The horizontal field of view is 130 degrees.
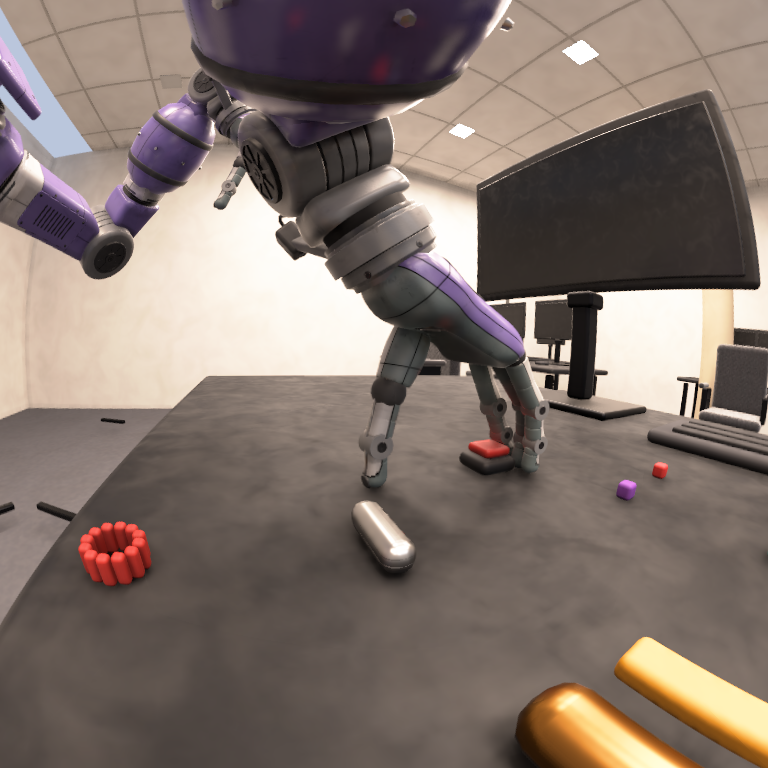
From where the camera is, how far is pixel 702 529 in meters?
0.124

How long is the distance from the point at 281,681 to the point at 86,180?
5.268 meters

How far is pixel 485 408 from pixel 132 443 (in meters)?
2.891

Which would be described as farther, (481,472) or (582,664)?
(481,472)

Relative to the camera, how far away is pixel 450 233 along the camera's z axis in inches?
182.64

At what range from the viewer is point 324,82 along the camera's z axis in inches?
2.79

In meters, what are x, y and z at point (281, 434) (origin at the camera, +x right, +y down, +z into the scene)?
(-0.101, 0.050, 0.321)

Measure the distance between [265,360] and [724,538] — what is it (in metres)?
4.135

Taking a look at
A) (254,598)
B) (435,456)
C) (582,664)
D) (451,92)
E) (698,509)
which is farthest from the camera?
(451,92)

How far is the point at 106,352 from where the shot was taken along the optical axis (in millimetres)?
3076

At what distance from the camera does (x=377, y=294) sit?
0.172 m

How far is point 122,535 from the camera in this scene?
106mm

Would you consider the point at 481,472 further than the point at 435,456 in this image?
No

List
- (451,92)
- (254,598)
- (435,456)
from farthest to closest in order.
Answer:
(451,92) → (435,456) → (254,598)

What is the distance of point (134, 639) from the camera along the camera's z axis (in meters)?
0.065

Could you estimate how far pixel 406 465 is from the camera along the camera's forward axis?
0.256m

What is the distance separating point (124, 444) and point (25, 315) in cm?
284.6

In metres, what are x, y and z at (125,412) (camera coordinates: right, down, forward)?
(-2.967, 0.327, 3.078)

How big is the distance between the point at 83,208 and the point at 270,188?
0.373m

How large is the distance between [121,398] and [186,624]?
4.415 m

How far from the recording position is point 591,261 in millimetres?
494

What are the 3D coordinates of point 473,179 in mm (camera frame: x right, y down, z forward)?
(1340, -3062, 4298)

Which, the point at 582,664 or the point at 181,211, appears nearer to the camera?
the point at 582,664
